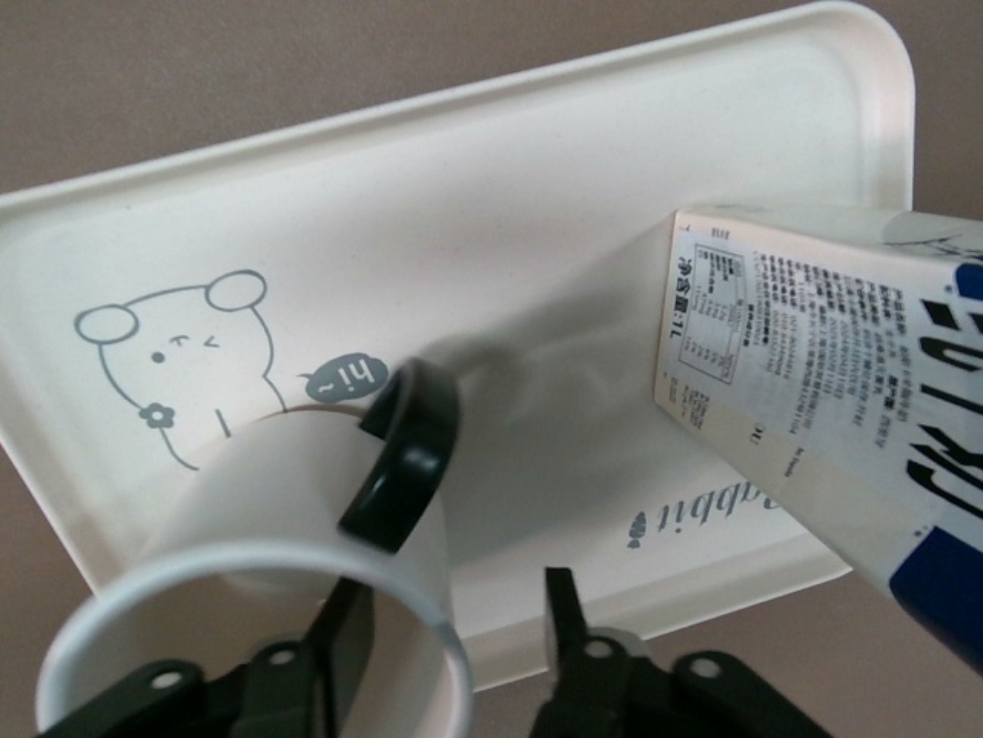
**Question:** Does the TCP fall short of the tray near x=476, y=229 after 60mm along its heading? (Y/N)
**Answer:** N

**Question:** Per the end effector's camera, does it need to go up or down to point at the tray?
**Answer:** up

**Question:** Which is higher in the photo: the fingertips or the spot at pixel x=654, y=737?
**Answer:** the fingertips

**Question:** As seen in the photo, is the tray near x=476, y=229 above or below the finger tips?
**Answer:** above

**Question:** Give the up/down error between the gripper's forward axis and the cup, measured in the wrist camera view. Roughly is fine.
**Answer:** up by 36mm

